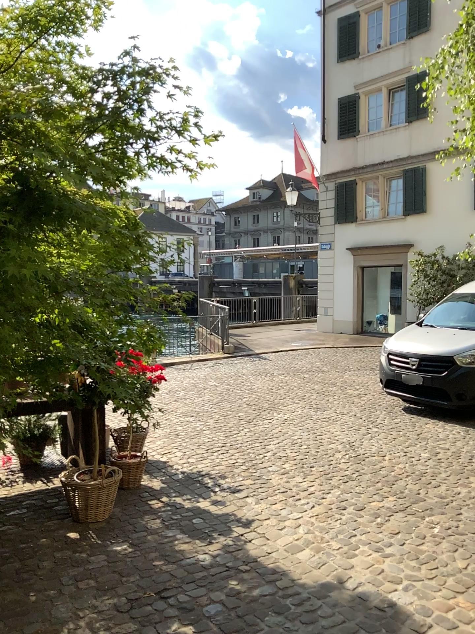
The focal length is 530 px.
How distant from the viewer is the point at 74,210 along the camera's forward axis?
1947 millimetres

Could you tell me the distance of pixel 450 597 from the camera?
262 cm

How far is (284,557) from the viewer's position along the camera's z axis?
3072 mm

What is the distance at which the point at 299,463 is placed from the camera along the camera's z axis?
483 cm

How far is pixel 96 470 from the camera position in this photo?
392 cm

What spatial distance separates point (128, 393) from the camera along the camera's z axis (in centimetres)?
280

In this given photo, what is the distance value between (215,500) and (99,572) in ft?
4.17

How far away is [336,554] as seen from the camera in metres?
3.07

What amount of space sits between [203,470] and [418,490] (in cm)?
185

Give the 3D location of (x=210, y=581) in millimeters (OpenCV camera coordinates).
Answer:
(-150, 1415, 2789)

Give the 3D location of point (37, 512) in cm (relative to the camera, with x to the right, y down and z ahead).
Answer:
(-144, 141, 376)

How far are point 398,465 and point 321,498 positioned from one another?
3.24ft

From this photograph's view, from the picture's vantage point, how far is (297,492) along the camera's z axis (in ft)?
13.5

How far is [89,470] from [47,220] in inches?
100

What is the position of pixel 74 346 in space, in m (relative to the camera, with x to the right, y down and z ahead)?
(-0.80, 0.15, 2.57)

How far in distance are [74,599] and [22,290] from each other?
5.24ft

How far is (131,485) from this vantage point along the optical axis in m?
4.28
